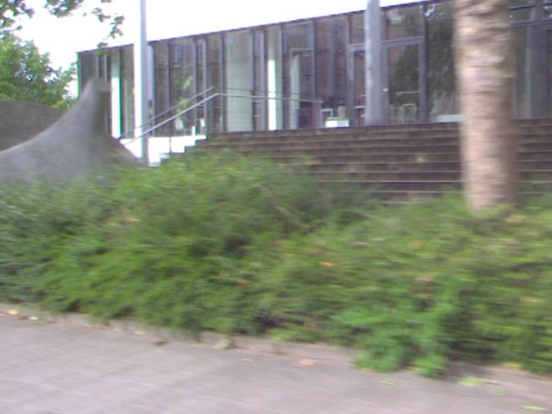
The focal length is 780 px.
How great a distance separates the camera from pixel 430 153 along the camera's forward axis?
13.5m

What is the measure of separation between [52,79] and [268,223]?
48.8 meters

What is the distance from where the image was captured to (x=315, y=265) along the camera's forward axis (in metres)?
5.79

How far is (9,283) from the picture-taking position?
8218 mm

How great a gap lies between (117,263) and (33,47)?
1884 inches

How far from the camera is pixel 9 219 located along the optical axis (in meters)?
8.19

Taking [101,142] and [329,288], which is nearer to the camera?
[329,288]

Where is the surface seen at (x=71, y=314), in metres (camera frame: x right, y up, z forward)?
(-1.78, -0.91, 7.56)

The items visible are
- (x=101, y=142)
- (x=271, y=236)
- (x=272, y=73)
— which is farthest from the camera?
(x=272, y=73)

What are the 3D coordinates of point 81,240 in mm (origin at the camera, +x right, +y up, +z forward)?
(-1691, -283, 7528)

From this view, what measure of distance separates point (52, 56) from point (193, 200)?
46.7 meters

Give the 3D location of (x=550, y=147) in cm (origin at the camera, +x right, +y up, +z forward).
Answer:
(452, 93, 1234)

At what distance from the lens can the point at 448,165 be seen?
1290cm

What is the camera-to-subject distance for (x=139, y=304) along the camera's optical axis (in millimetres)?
6893

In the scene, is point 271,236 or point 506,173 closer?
point 506,173

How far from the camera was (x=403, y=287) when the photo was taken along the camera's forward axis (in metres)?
5.09

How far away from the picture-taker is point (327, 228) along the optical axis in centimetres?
693

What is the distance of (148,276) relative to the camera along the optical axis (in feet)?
22.1

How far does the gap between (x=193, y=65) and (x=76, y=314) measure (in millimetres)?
25489

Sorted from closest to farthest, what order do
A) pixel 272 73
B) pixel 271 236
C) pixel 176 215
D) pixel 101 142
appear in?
pixel 271 236, pixel 176 215, pixel 101 142, pixel 272 73

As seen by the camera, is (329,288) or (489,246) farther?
(329,288)

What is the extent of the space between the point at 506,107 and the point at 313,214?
8.05 ft

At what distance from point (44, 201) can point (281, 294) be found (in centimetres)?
345
